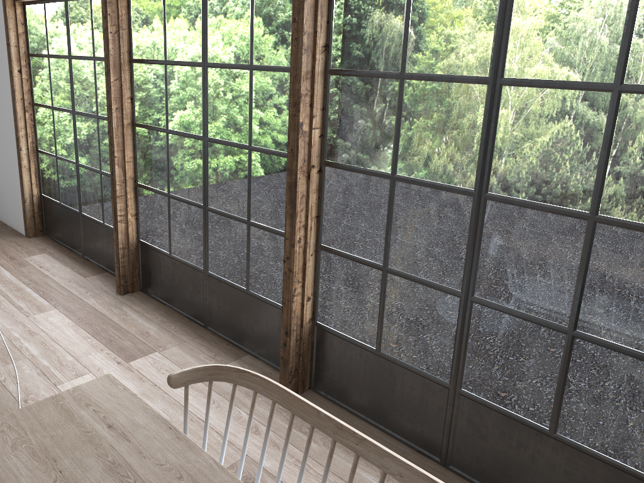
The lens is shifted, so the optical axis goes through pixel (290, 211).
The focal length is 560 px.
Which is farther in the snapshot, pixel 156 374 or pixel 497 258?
pixel 156 374

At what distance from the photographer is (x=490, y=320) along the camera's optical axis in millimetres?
2229

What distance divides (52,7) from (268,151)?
2.72m

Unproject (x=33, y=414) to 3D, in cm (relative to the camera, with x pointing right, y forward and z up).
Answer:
(-74, 160, -58)

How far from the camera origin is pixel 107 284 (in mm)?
4353

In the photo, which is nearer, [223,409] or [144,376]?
[223,409]

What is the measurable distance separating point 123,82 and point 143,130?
350 millimetres

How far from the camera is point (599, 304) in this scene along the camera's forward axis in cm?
193

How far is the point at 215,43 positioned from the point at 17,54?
2725mm

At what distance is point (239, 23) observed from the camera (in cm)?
298

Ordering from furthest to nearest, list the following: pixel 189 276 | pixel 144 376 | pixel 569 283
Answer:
pixel 189 276
pixel 144 376
pixel 569 283

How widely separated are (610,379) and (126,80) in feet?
10.7

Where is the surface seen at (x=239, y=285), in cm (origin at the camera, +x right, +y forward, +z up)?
(-30, 336, -44)

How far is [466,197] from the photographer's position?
2.21 metres

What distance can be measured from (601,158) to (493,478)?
1.40m

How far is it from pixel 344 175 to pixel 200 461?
1.53m

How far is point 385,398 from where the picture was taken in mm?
2689

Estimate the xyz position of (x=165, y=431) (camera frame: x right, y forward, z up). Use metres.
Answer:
(-0.34, 1.55, -0.61)

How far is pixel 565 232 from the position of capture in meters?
1.97

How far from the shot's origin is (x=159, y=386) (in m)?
3.05

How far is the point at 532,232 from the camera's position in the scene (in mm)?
2049

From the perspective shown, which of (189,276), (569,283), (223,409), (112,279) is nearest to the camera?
(569,283)

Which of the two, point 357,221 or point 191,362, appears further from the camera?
point 191,362
